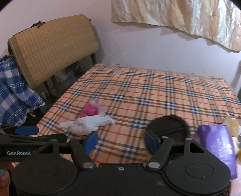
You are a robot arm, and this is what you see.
Of pixel (89, 35) and the black round lid @ (167, 126), nearest the camera position is the black round lid @ (167, 126).
Pixel (107, 53) lies at roughly 47 inches from the camera.
The depth of pixel (48, 27) is 22 inches.
Pixel (55, 41) sits 26 inches from the camera.
Between pixel (136, 77) and pixel (155, 90), the one lying at greater depth is pixel (136, 77).
From the viewpoint of this photo, pixel (42, 110) is 36 inches away.
The black round lid @ (167, 126) and pixel (89, 35) sit about 41 inches from each other.
A string stretched from pixel (136, 77) to pixel (155, 90) would measure 5 inches.
